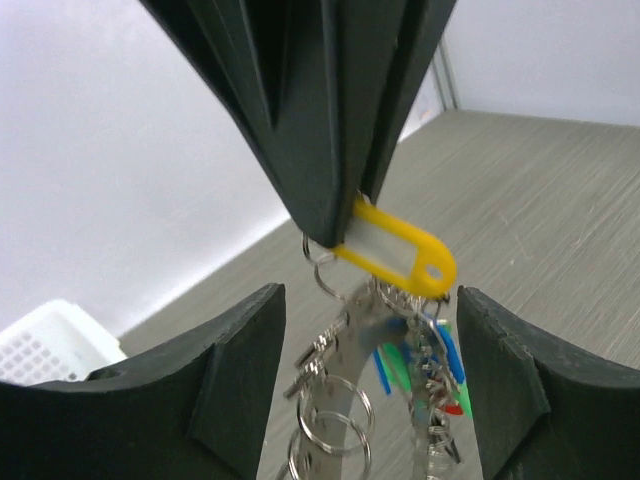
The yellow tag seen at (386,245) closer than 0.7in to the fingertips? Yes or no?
No
